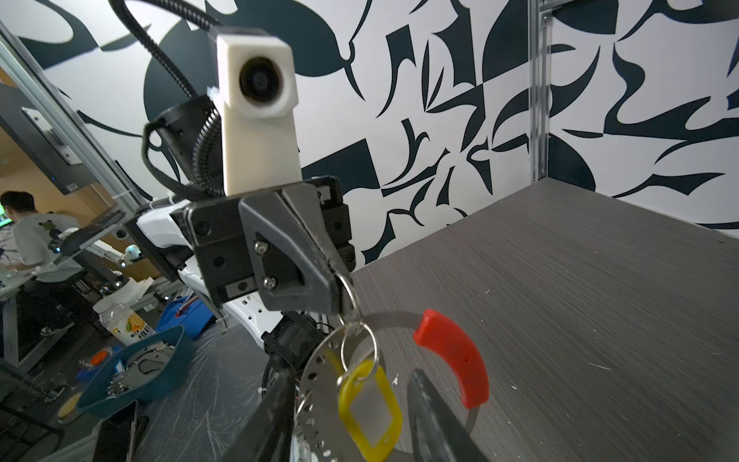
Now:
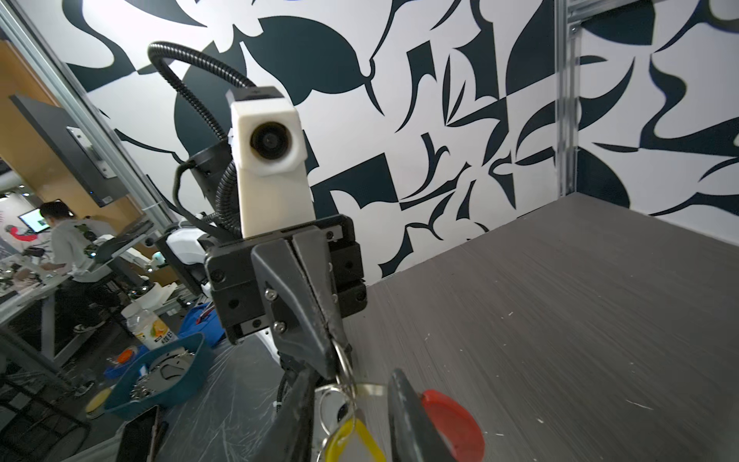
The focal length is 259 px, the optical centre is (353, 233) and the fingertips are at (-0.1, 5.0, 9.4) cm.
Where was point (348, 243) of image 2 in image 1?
[337, 204]
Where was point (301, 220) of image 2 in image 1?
[288, 180]
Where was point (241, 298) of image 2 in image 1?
[227, 256]
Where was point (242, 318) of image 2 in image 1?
[228, 278]
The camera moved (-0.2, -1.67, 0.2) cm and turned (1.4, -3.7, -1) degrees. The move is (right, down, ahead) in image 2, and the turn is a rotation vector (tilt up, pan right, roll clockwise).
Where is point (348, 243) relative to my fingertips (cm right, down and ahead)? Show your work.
Same point in image 1: (337, 204)
Lens distortion: small, but non-square pixels can throw off triangulation
Depth ≈ 19.6 cm
Right of the camera = (x - centre x) × depth / focal length = (348 - 353) × 19.6 / 259 = -0.4 cm
Down from the camera = (y - centre y) × depth / focal length = (243 - 233) × 19.6 / 259 = 0.8 cm
From the fingertips = (right, down, depth) - fingertips = (-0.4, 0.8, 19.6) - (-0.1, 5.0, 9.4) = (-0.3, -4.2, 10.2) cm
If I closed now, would that point be between the fingertips? no
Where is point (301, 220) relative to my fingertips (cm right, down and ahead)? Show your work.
Same point in image 1: (288, 180)
Lens distortion: small, but non-square pixels can throw off triangulation
Depth ≈ 17.5 cm
Right of the camera = (x - centre x) × depth / focal length = (301 - 353) × 17.5 / 259 = -3.5 cm
Down from the camera = (y - centre y) × depth / focal length = (220 - 233) × 17.5 / 259 = -0.9 cm
From the fingertips = (right, down, depth) - fingertips = (-3.5, -0.9, 17.5) - (-0.1, 5.0, 9.4) = (-3.4, -5.9, 8.1) cm
If I closed now, would that point be between the fingertips? no
